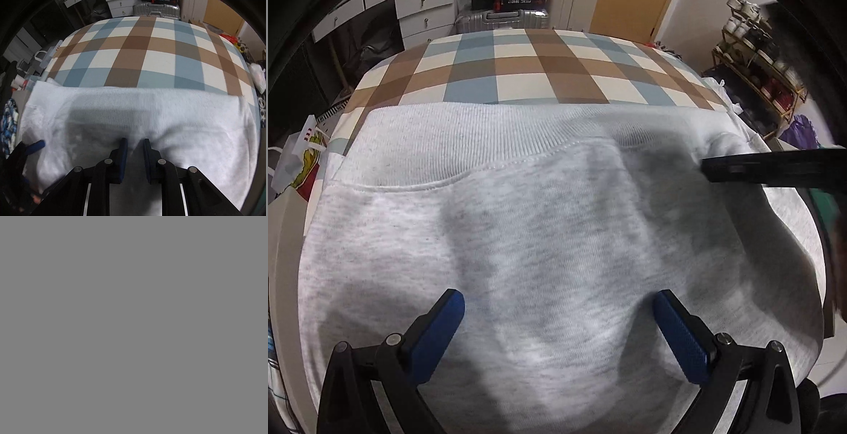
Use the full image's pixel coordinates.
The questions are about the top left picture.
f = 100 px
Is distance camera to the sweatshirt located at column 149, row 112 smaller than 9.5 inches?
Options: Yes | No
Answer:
Yes
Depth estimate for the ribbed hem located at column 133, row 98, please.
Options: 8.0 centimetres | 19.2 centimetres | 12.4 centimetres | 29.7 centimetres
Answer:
12.4 centimetres
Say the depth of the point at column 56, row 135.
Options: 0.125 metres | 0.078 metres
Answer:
0.125 metres
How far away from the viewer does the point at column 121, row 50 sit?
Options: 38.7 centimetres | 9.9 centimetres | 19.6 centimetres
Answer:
19.6 centimetres
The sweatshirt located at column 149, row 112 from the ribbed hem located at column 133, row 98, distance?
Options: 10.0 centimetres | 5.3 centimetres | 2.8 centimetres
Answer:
2.8 centimetres
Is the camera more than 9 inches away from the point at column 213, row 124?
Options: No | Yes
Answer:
No
